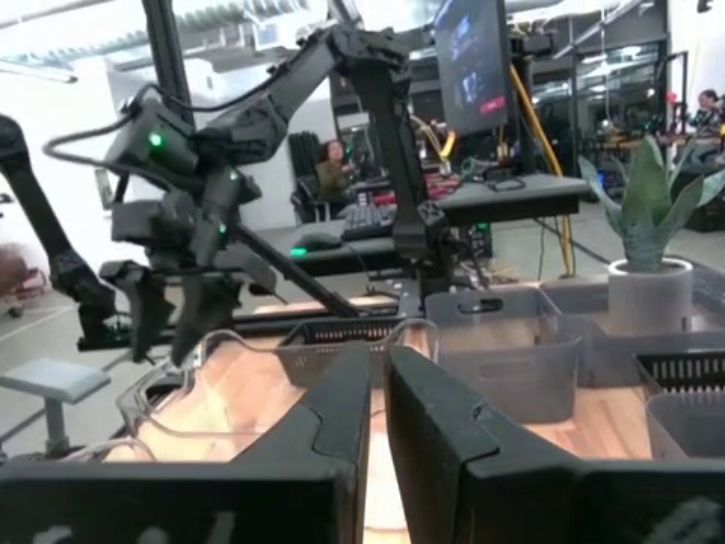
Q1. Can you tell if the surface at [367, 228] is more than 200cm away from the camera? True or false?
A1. False

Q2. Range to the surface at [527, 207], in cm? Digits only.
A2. 112.3

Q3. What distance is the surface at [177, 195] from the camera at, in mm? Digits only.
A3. 438

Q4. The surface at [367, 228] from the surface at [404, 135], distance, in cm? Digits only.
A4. 54.2

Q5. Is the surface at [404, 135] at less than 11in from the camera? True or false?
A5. False

